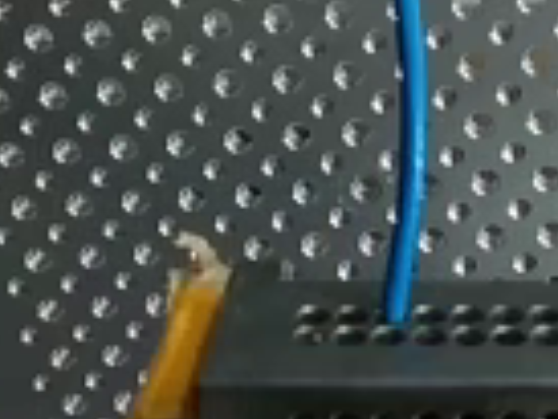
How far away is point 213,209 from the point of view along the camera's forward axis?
419mm

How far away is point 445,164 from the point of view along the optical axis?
39.4cm

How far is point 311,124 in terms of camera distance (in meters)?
0.397

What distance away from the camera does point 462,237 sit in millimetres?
403

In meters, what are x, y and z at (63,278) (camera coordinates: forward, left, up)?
(0.444, 0.075, -0.024)

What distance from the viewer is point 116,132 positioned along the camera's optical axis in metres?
0.414

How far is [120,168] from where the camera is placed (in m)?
0.420

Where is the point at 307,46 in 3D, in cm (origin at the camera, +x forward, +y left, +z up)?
(38.6, -0.9, 5.2)

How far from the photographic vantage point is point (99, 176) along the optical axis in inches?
16.75

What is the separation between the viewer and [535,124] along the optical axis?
0.380 m

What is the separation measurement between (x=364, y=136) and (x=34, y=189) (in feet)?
0.383

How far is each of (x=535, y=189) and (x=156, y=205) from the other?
12.8 centimetres

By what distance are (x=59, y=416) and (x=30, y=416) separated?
0.037ft

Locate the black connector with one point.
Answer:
[429,364]
